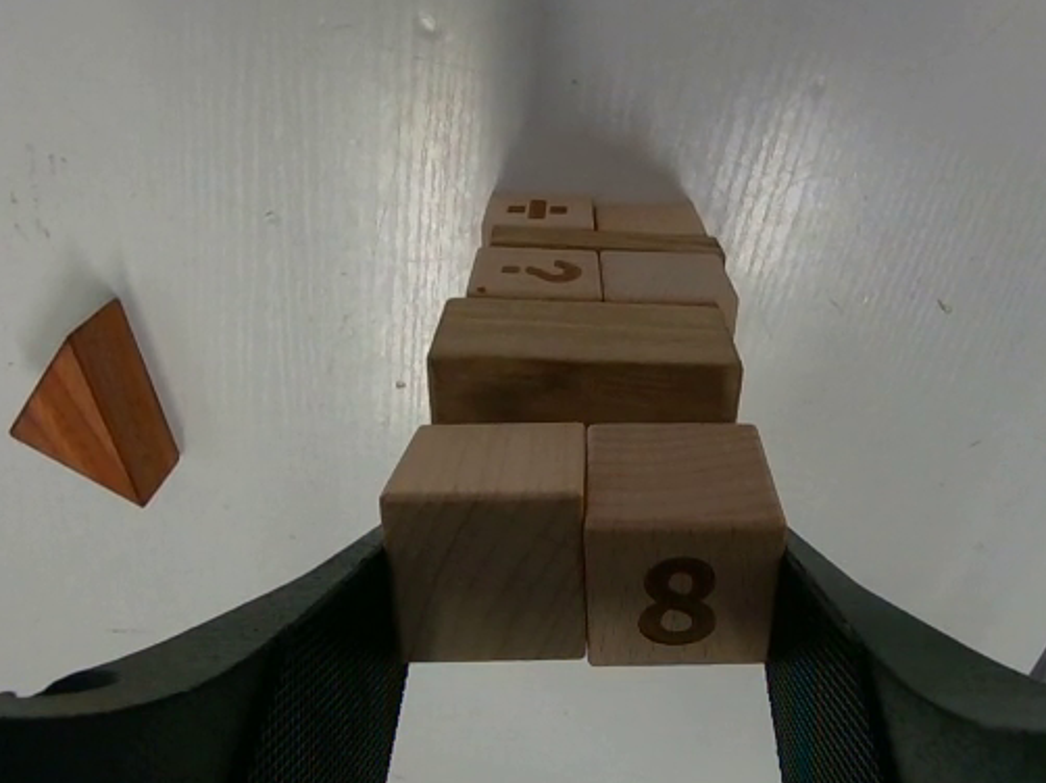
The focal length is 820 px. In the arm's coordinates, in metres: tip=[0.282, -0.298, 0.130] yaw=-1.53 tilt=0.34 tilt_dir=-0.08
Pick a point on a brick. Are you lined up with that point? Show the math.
Brick: pixel (586, 363)
Where the gripper would land: (589, 528)
Error right in the image ≈ 0.000 m
Error up in the image ≈ 0.025 m
Image right, in the arm's axes = (cos(yaw), sin(yaw)) = (cos(-1.53), sin(-1.53)) = (0.041, -0.999)
Image up, in the arm's axes = (-sin(yaw), cos(yaw)) = (0.999, 0.041)
Move = error right * image right + error up * image up = 0.000 * (0.041, -0.999) + 0.025 * (0.999, 0.041) = (0.025, 0.001) m
Target = tip + move = (0.282, -0.298) + (0.025, 0.001) = (0.307, -0.297) m
Length of the move = sqrt(0.025^2 + 0.001^2) = 0.025 m
Lined up (within 0.02 m)? 0.025 >= 0.02, so no
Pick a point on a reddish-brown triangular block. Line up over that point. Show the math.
Reddish-brown triangular block: pixel (103, 402)
Where the gripper would land: (589, 528)
Error right in the image ≈ -0.143 m
Error up in the image ≈ -0.024 m (measured parallel to the ground, though from here the point appears above the landing spot)
Image right, in the arm's axes = (cos(yaw), sin(yaw)) = (cos(-1.53), sin(-1.53)) = (0.041, -0.999)
Image up, in the arm's axes = (-sin(yaw), cos(yaw)) = (0.999, 0.041)
Move = error right * image right + error up * image up = -0.143 * (0.041, -0.999) + (-0.024) * (0.999, 0.041) = (-0.030, 0.142) m
Target = tip + move = (0.282, -0.298) + (-0.030, 0.142) = (0.252, -0.156) m
Length of the move = sqrt((-0.030)^2 + 0.142^2) = 0.145 m
Lined up already (within 0.02 m)? 0.145 >= 0.02, so no
